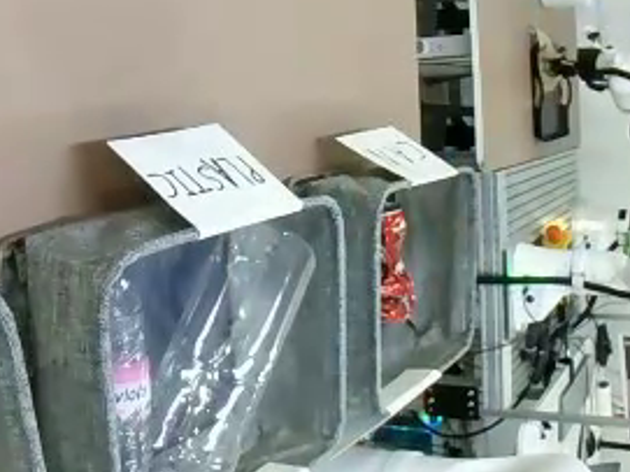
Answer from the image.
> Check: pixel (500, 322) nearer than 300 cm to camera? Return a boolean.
true
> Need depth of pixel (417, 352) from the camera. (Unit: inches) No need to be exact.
39 in
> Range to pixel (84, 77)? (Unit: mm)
567 mm
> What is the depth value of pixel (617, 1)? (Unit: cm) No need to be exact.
354 cm
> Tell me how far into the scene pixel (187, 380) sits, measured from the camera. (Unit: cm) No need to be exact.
66 cm
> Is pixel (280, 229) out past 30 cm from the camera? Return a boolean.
true
